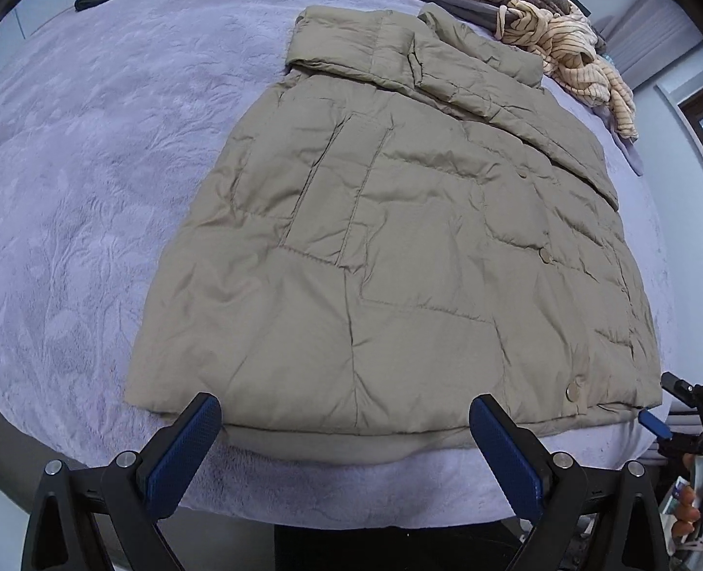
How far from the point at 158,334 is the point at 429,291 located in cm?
15.4

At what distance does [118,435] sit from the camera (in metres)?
0.12

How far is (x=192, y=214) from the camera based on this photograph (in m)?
0.16

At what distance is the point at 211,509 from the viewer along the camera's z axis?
0.385 feet

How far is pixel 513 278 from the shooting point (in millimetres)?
205

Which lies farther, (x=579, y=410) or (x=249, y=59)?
(x=249, y=59)

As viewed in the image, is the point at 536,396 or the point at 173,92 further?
the point at 173,92

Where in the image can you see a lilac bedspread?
(73, 196)

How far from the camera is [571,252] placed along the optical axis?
0.825 feet

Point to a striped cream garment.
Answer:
(574, 49)

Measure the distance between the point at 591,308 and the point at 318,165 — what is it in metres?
0.28

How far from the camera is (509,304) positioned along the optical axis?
191 millimetres

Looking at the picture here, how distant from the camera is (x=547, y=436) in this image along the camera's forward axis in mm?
179

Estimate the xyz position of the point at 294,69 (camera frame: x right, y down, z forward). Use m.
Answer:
(-0.056, -0.223, 0.245)

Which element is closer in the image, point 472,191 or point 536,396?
point 536,396

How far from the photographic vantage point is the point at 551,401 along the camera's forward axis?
0.17m

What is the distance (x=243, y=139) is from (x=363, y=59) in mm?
173

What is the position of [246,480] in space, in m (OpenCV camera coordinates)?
(-0.057, 0.104, 0.129)

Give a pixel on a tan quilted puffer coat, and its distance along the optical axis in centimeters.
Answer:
(414, 250), 19.3 centimeters

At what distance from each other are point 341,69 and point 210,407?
0.982 feet
